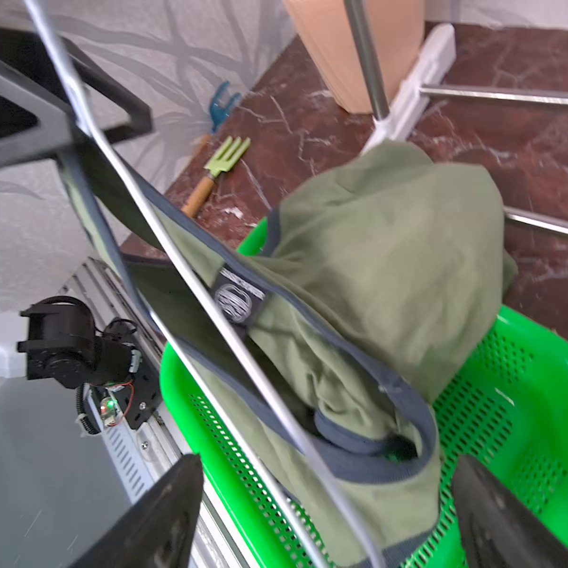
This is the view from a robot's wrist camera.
<question>to reach the green basket seen at (x=526, y=409) do the jaws go right?</question>
<answer>yes</answer>
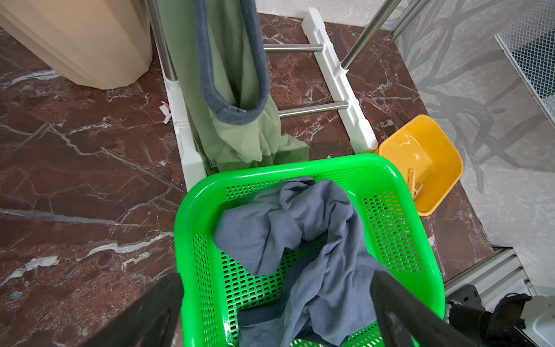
<question>to reach the basket seen at (x=222, y=289) do the jaws go right?</question>
<answer>no</answer>
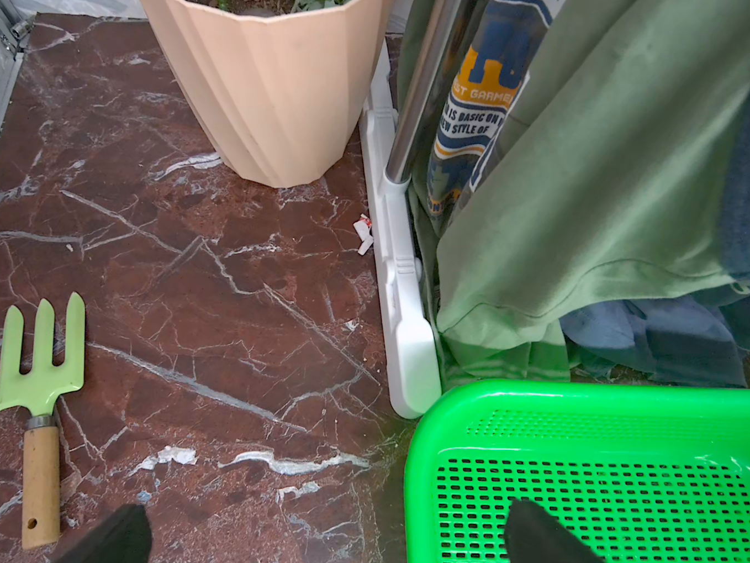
<question>to reach the basket seen at (x=706, y=485) do the jaws go right?</question>
<answer>yes</answer>
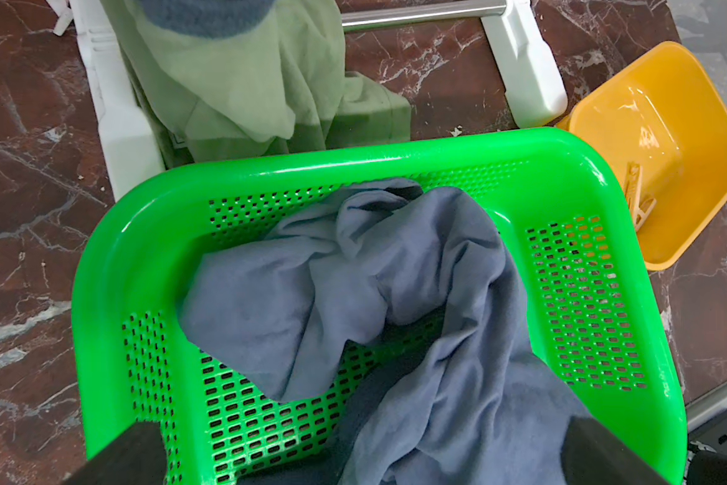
<question>to reach the basket seen at (x=541, y=182) do the jaws go right?</question>
<answer>yes</answer>
